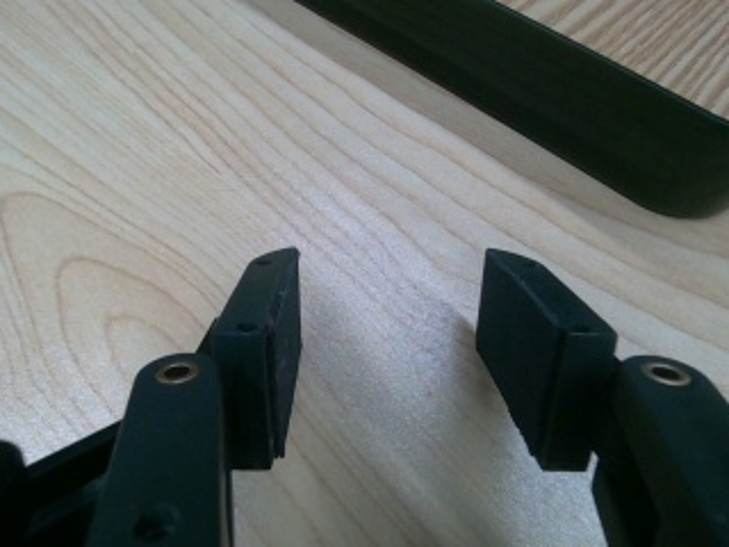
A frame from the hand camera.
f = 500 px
### Figure out whether pixel (x=493, y=103) or pixel (x=112, y=486) is nearer the camera.
Pixel (x=112, y=486).

### Going by depth from the camera, is pixel (x=577, y=263) the nearer one relative to pixel (x=659, y=67)? Reply YES or NO.
YES.

### So how far away from us is pixel (x=124, y=324) in this picture, in centimeters?
11.0 centimeters.

### Checking: how far is pixel (x=304, y=320) from my camera right now, in centimeters?
11.2 centimeters.

### What distance separates pixel (x=30, y=80) from the camera, in centimeters?
15.1 centimeters.

### How long would a straight line from pixel (x=577, y=263) to pixel (x=493, y=103) be, in centimeters?
5.2 centimeters.

